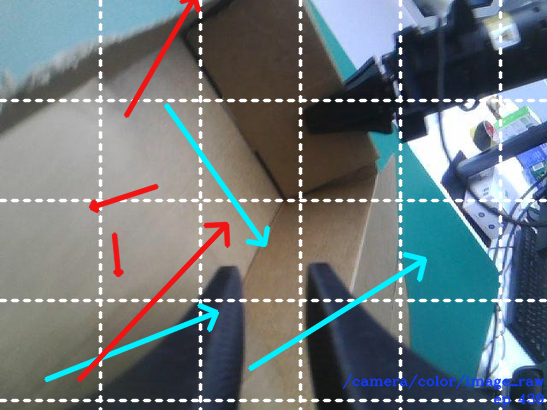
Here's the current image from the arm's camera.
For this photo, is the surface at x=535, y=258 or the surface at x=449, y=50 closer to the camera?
The surface at x=449, y=50.
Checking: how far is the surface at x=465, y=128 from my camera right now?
I'd say 100.9 cm.
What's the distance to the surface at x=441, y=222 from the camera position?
73.4 cm from the camera.
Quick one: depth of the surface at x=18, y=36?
Somewhere near 39.6 cm.
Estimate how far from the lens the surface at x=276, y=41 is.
It's about 33.7 cm away.
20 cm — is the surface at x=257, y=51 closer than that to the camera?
no
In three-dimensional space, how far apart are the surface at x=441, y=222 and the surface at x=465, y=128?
37.7 cm
